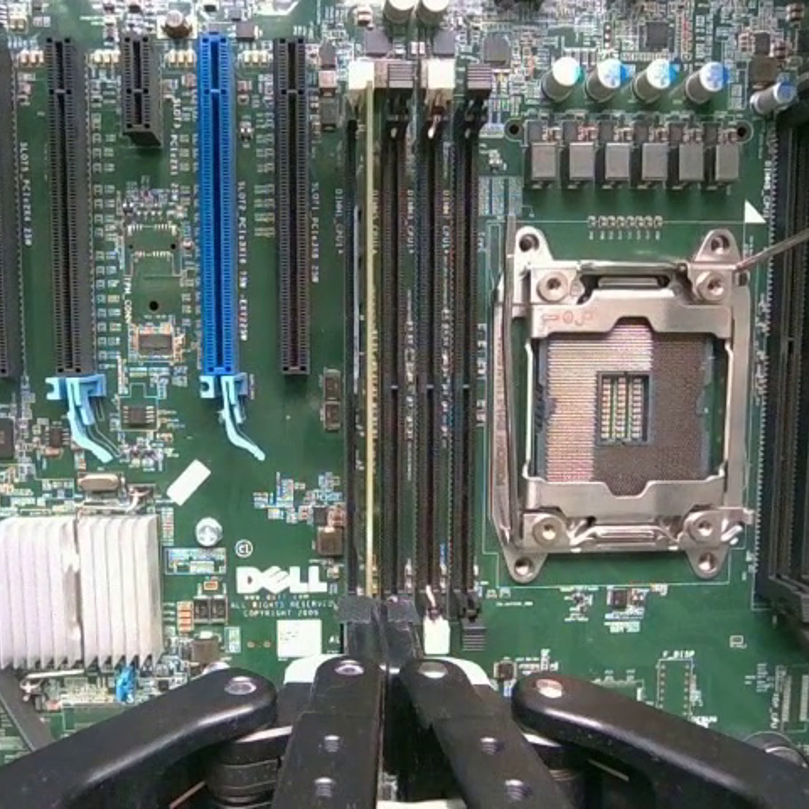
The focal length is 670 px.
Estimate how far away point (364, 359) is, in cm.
19.0
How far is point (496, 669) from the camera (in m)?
0.200
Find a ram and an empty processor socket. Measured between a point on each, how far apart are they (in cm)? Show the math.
Ram: pixel (373, 337), depth ≈ 18.9 cm
Empty processor socket: pixel (619, 405), depth ≈ 19.2 cm
Gap across the image ≈ 7.4 cm
Depth gap = 19.2 − 18.9 = 0.3 cm
Total distance = √(gap across the image² + depth gap²) = √(7.4² + 0.3²) = 7.4 cm
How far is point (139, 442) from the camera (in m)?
0.192
